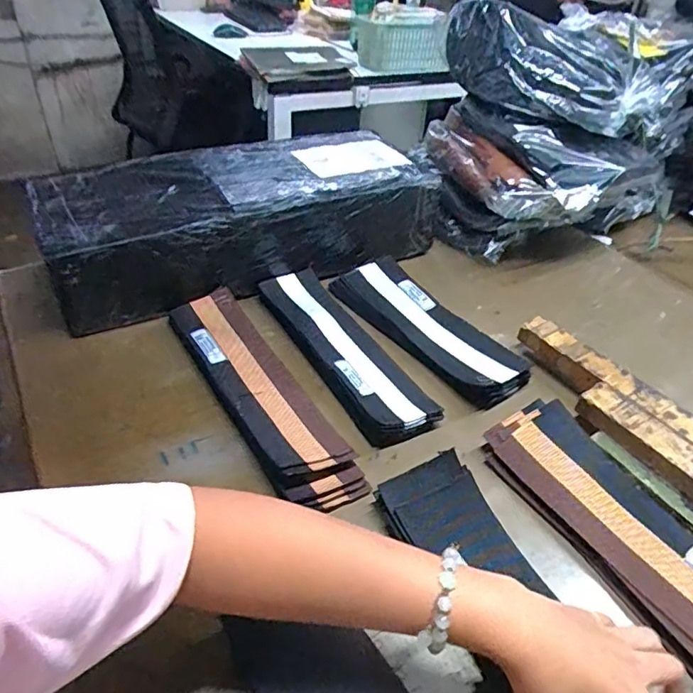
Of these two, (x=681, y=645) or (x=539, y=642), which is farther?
(x=681, y=645)

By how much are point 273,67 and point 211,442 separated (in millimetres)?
1361

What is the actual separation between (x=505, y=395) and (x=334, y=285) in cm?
28.0

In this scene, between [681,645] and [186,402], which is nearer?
[681,645]

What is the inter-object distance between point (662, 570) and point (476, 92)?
0.679 metres

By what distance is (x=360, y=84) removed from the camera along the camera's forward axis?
153.7 centimetres

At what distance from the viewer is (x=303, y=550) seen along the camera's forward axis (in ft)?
1.023

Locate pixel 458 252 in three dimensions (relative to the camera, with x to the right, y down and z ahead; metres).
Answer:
(0.175, -0.147, 0.851)

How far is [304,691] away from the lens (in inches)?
14.44

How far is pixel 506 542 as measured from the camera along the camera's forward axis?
1.530 feet

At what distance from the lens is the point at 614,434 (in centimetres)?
53.6

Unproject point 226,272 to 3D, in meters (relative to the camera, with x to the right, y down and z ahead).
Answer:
(-0.156, -0.097, 0.708)

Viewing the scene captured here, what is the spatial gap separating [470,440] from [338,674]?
0.882ft

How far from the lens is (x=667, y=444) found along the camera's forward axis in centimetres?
51.5

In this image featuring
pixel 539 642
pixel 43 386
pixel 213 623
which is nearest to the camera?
pixel 539 642

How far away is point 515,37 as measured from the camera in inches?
29.91

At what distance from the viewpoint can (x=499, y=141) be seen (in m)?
0.795

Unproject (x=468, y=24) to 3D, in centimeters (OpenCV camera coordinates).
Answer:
(17.6, -46.2, 78.0)

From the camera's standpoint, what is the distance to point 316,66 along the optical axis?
5.214 ft

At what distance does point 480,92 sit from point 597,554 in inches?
25.86

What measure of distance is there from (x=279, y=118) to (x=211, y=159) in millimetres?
891

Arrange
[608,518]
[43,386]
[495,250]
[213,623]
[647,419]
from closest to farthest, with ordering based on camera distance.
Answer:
[213,623] → [608,518] → [647,419] → [43,386] → [495,250]

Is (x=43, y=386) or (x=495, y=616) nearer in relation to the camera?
(x=495, y=616)
